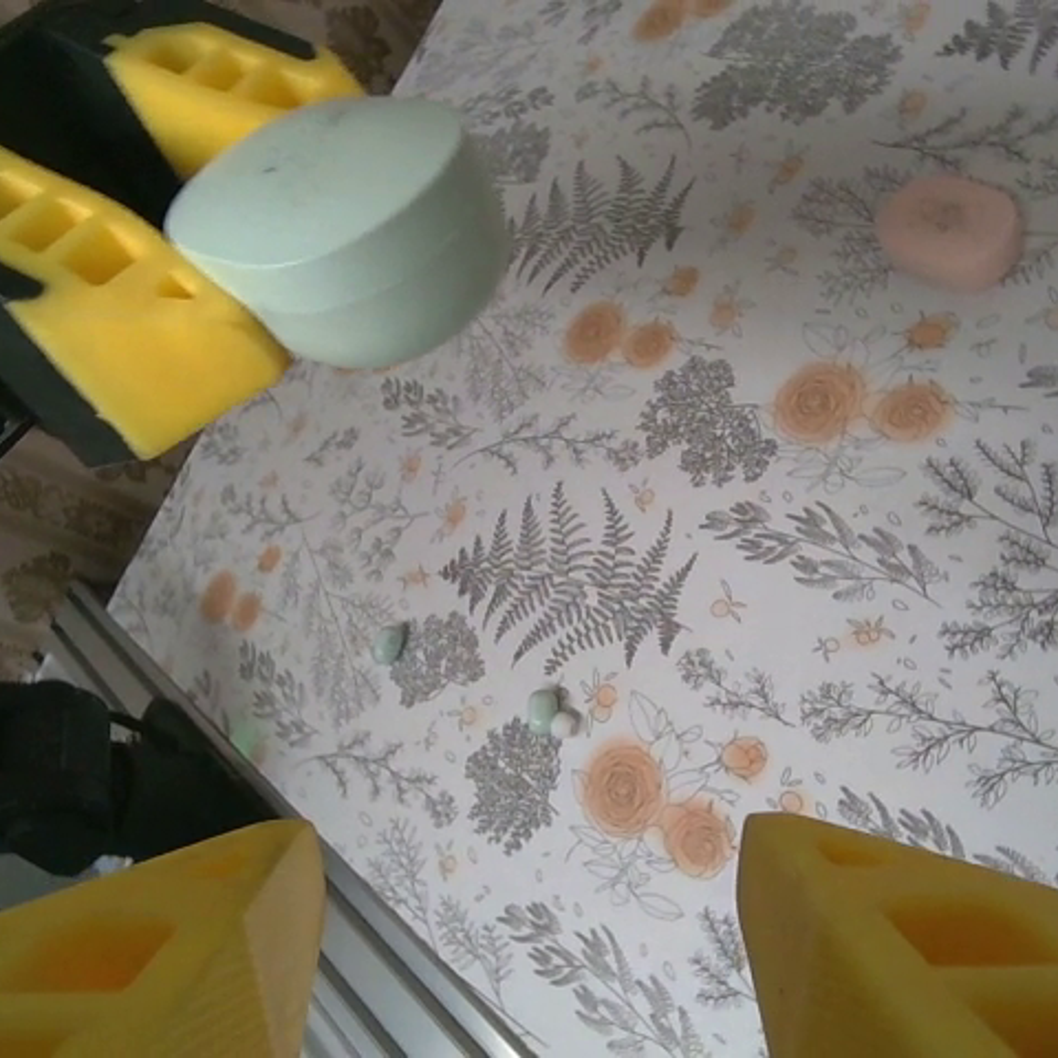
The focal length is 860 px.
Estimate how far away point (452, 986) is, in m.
0.39
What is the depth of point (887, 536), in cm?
35.0
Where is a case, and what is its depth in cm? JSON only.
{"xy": [349, 221], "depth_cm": 11.4}
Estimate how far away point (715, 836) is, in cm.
34.7
